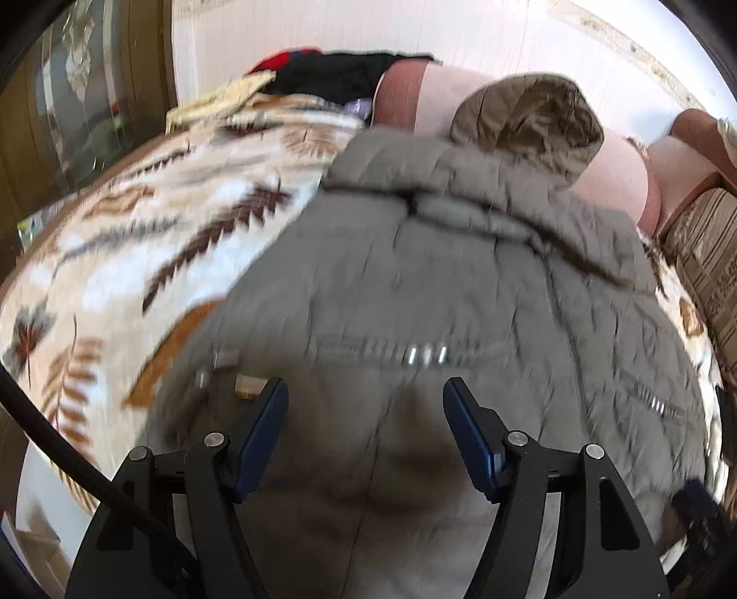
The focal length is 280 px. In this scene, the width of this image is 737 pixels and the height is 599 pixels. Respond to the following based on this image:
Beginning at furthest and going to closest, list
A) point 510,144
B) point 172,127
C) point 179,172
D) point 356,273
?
point 172,127 → point 510,144 → point 179,172 → point 356,273

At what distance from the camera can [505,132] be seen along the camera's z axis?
42.3cm

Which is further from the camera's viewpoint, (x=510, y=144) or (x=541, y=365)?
(x=510, y=144)

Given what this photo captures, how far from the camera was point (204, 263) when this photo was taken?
23.2 cm

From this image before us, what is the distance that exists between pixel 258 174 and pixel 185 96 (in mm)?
991

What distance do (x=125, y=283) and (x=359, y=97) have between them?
0.637 meters

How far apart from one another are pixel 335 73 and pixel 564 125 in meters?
0.558

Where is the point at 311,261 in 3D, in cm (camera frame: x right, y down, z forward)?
(-4.2, -3.5, 21.2)

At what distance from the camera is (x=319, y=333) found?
0.176m

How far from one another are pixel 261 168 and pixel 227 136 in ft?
0.855

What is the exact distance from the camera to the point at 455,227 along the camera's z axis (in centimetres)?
25.8

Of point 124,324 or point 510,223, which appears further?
point 510,223

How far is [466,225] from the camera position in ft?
0.841

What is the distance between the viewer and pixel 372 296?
19.8 centimetres

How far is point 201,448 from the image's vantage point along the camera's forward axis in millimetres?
66

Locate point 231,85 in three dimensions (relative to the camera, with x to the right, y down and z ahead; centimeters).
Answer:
(-37.9, -62.6, 54.5)

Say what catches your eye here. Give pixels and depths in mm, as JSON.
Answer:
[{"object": "jacket", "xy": [438, 300], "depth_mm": 201}]

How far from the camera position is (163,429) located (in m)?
0.113
